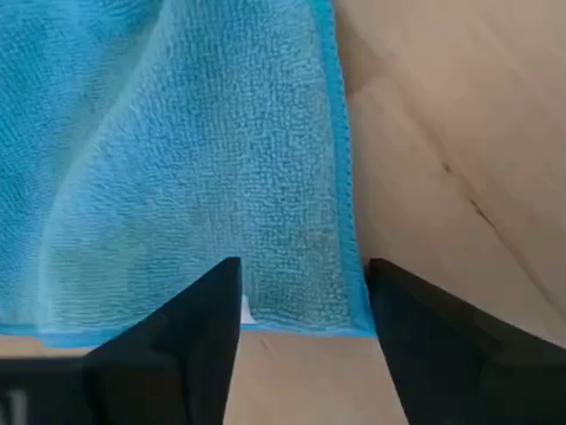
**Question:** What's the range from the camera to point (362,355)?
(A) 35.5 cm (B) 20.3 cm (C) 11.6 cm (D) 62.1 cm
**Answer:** C

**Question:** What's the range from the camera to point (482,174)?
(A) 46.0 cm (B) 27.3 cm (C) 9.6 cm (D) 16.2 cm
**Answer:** C

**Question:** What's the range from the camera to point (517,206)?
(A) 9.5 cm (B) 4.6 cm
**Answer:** A

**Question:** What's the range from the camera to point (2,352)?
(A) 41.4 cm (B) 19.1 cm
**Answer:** B

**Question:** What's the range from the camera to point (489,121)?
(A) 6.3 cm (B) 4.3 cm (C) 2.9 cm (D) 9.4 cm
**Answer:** D

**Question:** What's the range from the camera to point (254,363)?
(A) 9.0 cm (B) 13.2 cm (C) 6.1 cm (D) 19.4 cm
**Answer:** B

